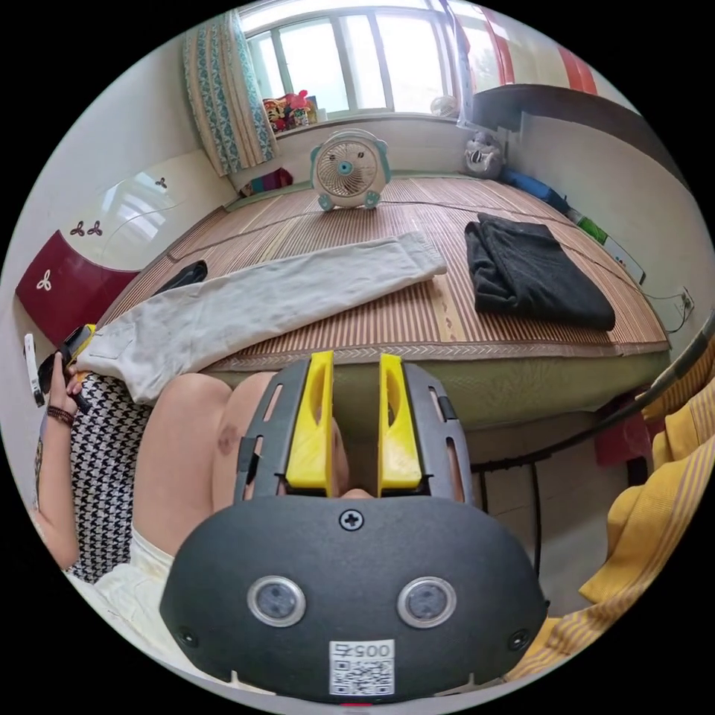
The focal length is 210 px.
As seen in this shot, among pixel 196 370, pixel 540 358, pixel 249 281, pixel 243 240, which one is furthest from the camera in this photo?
pixel 243 240

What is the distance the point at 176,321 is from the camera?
381 mm

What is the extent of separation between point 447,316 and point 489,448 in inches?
22.37

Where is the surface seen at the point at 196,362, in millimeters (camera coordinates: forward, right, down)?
(309, -293, 3)

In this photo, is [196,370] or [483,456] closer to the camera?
[196,370]

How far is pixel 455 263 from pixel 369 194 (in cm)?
44.5

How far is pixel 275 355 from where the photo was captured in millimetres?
321

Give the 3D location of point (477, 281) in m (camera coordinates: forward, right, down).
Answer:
(0.310, 0.203, -0.135)

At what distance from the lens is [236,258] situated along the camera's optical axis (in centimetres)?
55.8

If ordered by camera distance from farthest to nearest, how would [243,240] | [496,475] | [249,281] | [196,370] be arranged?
[243,240]
[496,475]
[249,281]
[196,370]

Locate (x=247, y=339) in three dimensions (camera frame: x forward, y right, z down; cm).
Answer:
(33.0, -19.3, -3.7)

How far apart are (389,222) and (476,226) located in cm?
25.4

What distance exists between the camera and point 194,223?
2.940ft

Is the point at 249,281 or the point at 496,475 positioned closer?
the point at 249,281

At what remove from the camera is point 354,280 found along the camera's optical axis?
367 mm

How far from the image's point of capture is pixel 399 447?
6.9 centimetres

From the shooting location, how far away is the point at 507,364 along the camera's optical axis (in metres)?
0.260

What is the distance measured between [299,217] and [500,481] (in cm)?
120.4

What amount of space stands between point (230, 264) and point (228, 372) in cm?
43.3

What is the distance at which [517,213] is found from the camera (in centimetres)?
55.2

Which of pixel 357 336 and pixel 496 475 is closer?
pixel 357 336

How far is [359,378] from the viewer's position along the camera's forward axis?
11.42 inches

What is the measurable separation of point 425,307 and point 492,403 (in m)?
0.187
